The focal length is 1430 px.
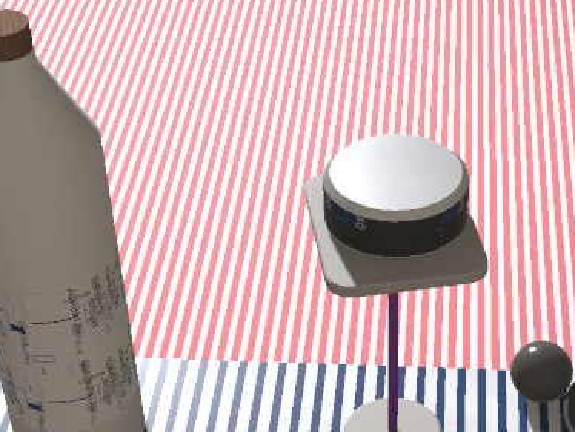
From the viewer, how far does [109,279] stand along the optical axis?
2.875 ft

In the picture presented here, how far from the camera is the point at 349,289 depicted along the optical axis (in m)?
0.799

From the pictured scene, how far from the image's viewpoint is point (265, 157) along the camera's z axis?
8.784ft

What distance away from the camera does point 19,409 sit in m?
0.920

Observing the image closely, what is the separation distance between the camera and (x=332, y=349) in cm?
223.9
